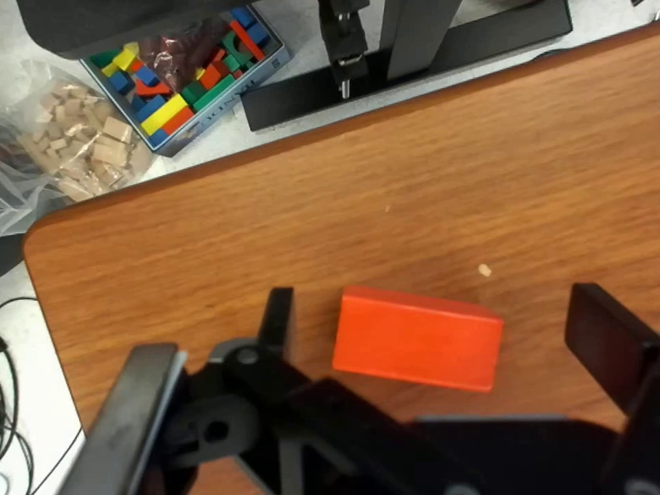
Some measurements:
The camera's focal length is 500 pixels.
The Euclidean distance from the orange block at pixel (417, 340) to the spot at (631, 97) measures 13.8 centimeters.
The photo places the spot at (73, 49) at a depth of 27.4 centimeters.
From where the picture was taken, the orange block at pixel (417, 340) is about 18.5 centimeters away.
